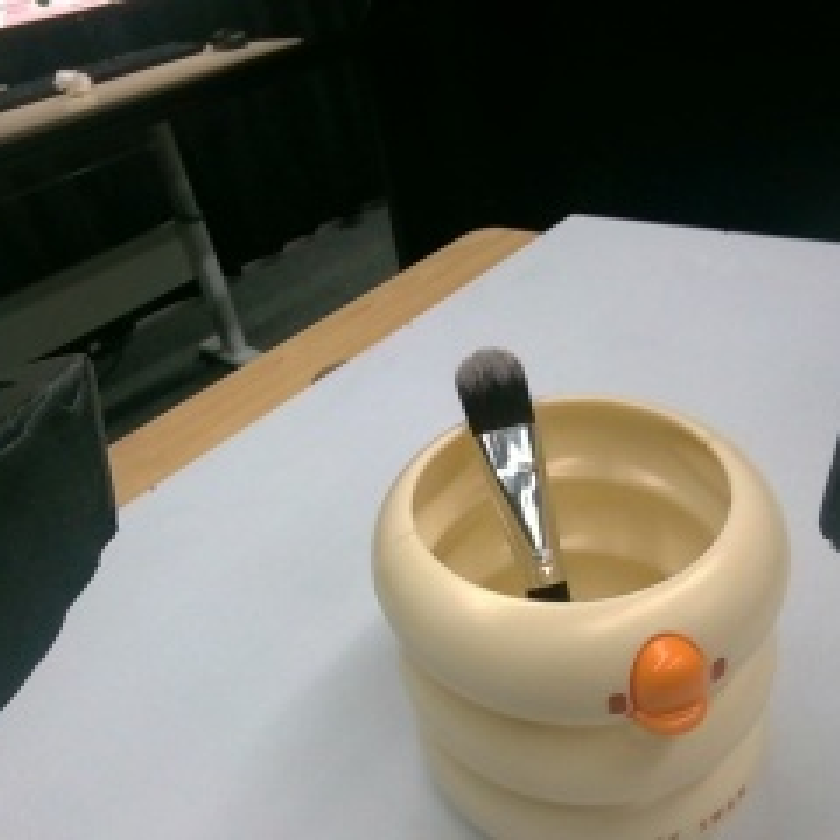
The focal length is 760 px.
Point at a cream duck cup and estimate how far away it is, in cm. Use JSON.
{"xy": [582, 607], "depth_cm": 15.9}
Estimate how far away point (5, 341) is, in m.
1.631
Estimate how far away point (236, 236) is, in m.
2.382
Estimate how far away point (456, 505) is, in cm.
22.8
